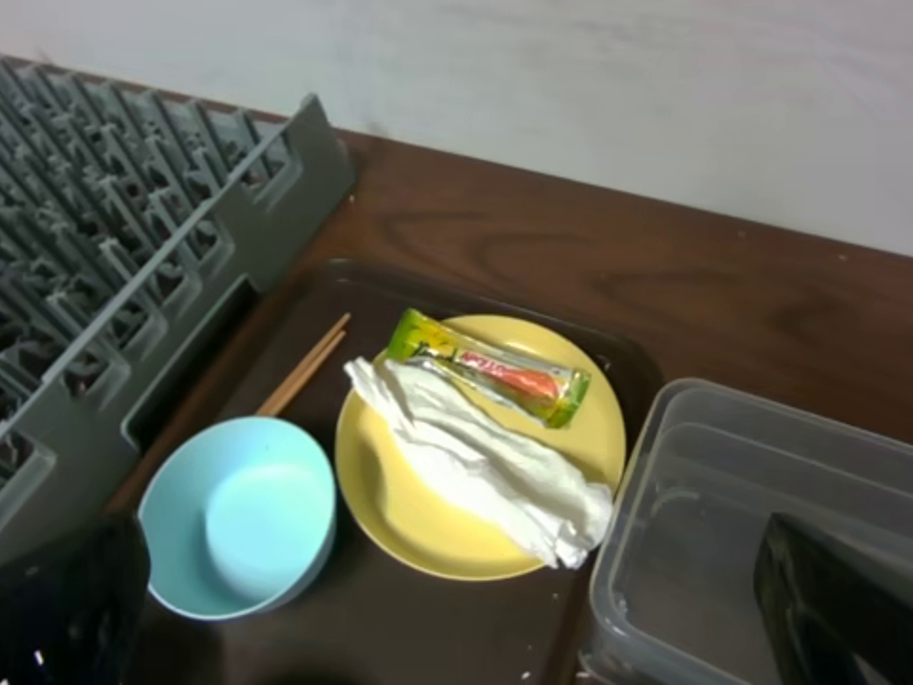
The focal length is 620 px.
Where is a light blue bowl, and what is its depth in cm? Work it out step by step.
Pixel: (240, 495)
Edges: (226, 420), (252, 612)
Size in pixels = sqrt((252 - 226)**2 + (612 - 420)**2) = 194 px
Actual size ~ 11.7 cm
Distance = focal length * actual size / size in pixels = 620 * 11.7 / 194 = 37.4 cm
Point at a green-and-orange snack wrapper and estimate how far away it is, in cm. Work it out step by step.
Pixel: (539, 387)
Edges: (393, 337), (580, 403)
Size in pixels = sqrt((580 - 393)**2 + (403 - 337)**2) = 198 px
Actual size ~ 13.6 cm
Distance = focal length * actual size / size in pixels = 620 * 13.6 / 198 = 42.6 cm
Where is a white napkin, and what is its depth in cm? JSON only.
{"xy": [493, 472], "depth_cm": 37.1}
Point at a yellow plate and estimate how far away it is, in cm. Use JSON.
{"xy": [438, 539], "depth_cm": 37.8}
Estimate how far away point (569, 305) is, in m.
0.475
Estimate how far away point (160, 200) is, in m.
0.505
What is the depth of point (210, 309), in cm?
46.6
